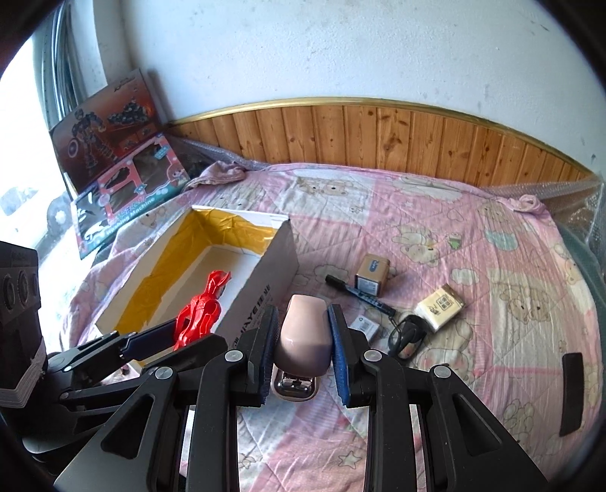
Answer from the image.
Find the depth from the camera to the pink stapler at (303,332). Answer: ~9.6 centimeters.
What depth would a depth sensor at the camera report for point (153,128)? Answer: ~68.5 centimeters.
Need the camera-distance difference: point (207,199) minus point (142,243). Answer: ~11.7 centimeters.
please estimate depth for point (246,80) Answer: ~55.8 centimeters.
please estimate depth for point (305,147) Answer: ~67.2 centimeters.
